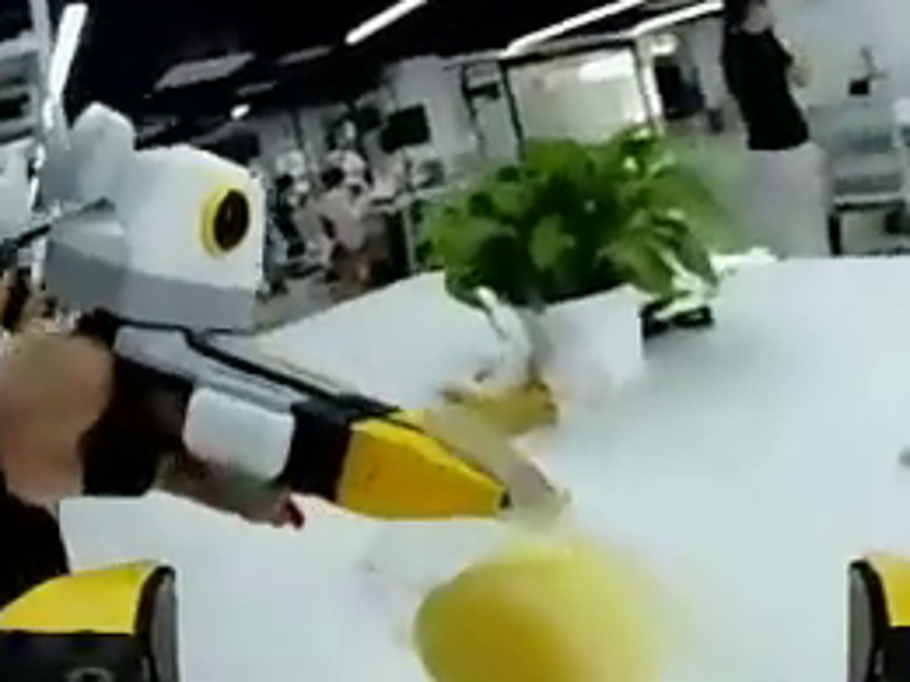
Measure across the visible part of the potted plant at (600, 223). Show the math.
Actual size ≈ 27.2 cm
Opposite edges: (518, 309), (671, 151)
Size in pixels = √((671 - 518)² + (309 - 151)²) = 220 px
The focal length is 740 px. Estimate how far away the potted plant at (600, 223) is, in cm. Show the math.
Distance from the camera = focal length × actual size / size in pixels = 740 × 27.2 / 220 = 91.5 cm
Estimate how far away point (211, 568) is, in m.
0.67
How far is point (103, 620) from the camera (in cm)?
8.2
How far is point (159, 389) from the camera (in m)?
0.21
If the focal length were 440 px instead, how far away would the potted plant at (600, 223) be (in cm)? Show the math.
Distance from the camera = focal length × actual size / size in pixels = 440 × 27.2 / 220 = 54.4 cm
